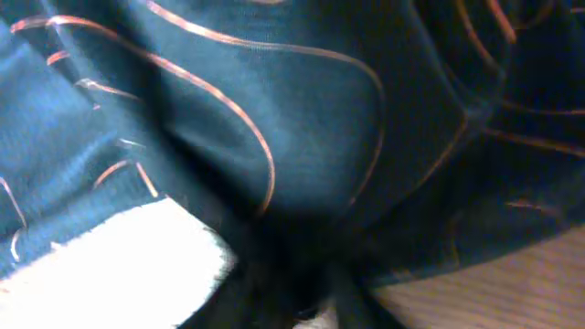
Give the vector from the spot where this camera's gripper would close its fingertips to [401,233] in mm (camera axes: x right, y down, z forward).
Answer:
(38, -11, 4)

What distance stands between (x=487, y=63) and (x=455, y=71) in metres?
0.010

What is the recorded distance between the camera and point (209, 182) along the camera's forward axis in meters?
0.100

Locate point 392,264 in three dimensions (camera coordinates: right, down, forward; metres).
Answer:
(0.034, 0.034, 0.099)

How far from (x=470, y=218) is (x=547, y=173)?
2.8 cm

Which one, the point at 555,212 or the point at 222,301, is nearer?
the point at 222,301

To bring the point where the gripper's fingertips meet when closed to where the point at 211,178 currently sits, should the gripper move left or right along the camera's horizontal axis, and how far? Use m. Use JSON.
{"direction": "left", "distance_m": 0.026}

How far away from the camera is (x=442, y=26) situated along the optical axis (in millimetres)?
95

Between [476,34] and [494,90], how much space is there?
1.9cm

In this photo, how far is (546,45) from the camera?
0.093 meters

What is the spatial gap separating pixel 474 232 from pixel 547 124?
42mm

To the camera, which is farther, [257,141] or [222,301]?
[257,141]

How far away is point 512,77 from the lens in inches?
3.73

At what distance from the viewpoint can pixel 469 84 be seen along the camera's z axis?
96 mm

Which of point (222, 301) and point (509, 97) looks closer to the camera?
point (222, 301)

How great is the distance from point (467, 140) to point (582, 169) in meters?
0.036

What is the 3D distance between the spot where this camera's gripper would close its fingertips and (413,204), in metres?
0.046

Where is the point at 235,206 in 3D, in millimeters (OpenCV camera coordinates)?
(-18, 14, 100)

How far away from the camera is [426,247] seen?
98mm

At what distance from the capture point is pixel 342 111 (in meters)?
0.093

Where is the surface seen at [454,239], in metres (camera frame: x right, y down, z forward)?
(0.055, 0.025, 0.098)

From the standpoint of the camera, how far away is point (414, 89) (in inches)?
3.76

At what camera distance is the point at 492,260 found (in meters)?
0.099
